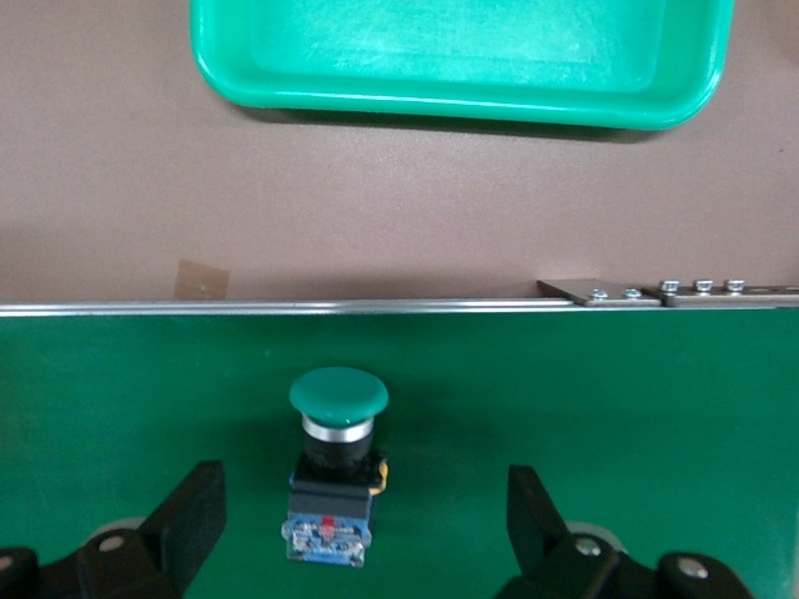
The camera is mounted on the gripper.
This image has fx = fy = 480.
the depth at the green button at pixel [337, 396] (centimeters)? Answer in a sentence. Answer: The depth of the green button at pixel [337, 396] is 19 cm.
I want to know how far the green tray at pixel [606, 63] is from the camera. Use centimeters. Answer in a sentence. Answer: The z-distance from the camera to the green tray at pixel [606, 63] is 25 cm.
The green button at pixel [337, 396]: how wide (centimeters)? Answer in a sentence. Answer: From the image, the width of the green button at pixel [337, 396] is estimated at 4 cm.
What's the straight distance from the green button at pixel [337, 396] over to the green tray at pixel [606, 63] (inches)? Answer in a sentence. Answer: The direct distance between the green button at pixel [337, 396] and the green tray at pixel [606, 63] works out to 8 in.
